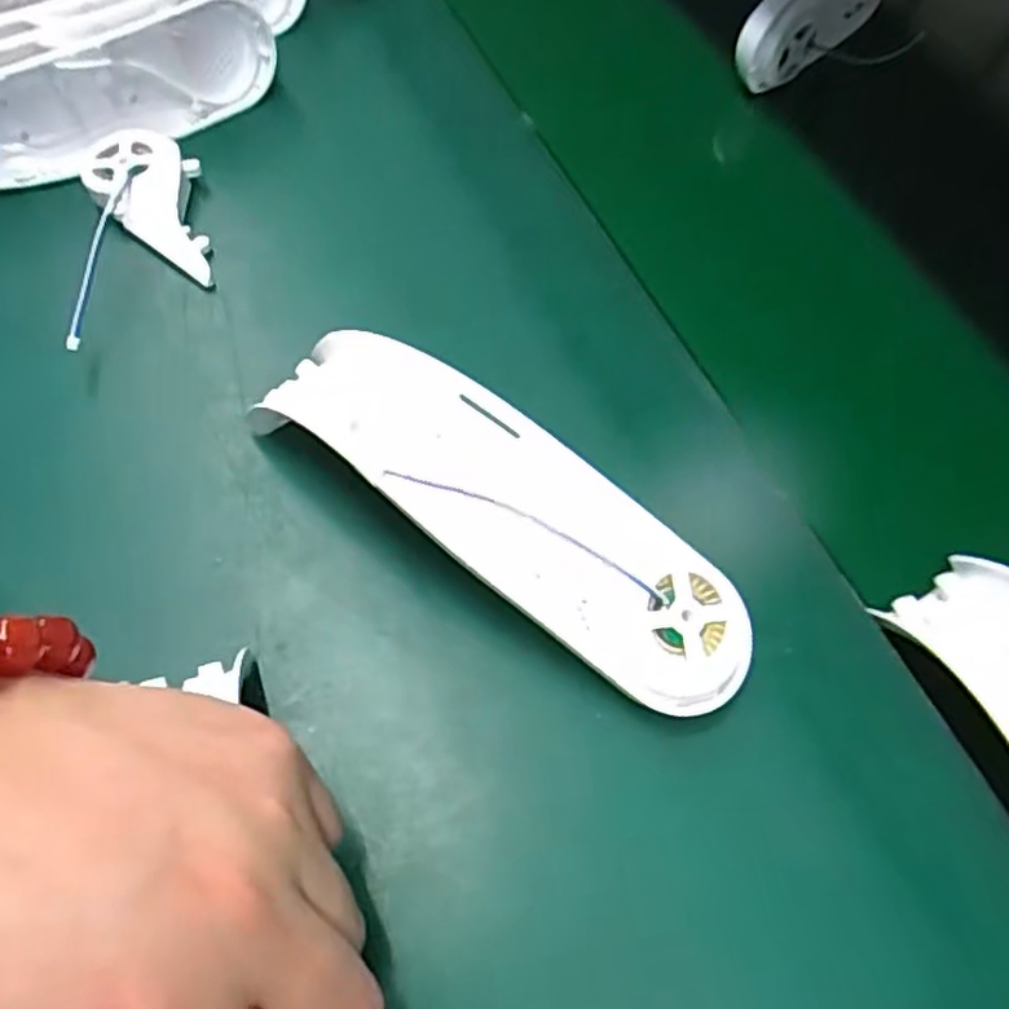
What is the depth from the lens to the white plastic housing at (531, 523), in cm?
28.3
